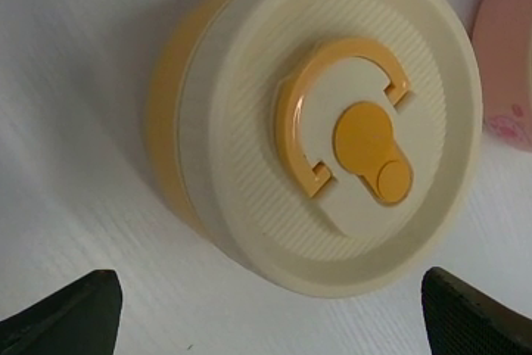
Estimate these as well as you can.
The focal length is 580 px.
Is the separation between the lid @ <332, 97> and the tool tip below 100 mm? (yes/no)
Yes
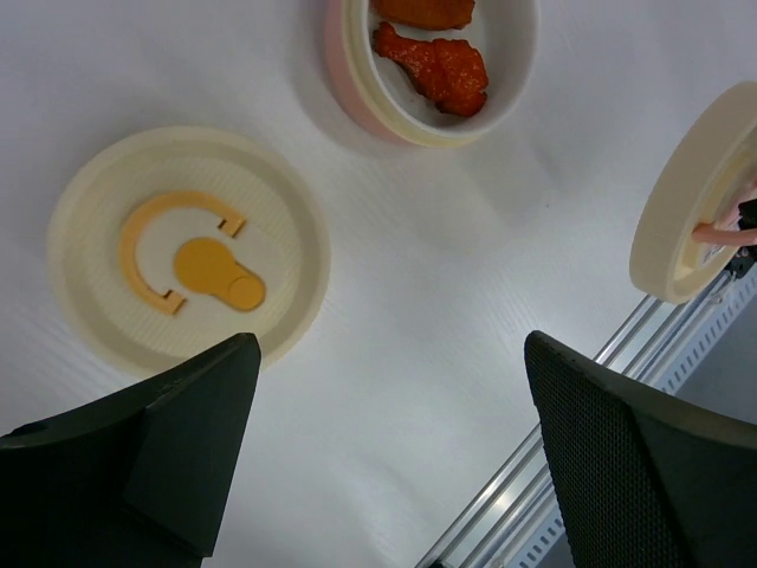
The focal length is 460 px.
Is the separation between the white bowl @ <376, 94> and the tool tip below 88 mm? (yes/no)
No
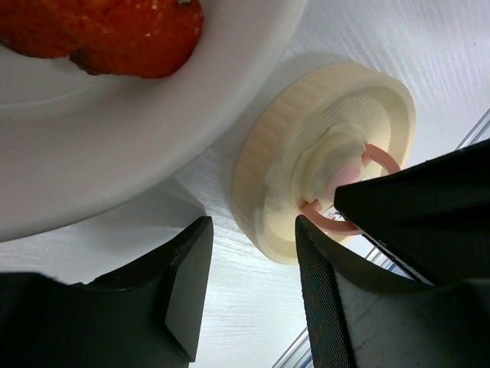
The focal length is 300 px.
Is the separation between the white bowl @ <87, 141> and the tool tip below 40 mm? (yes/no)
No
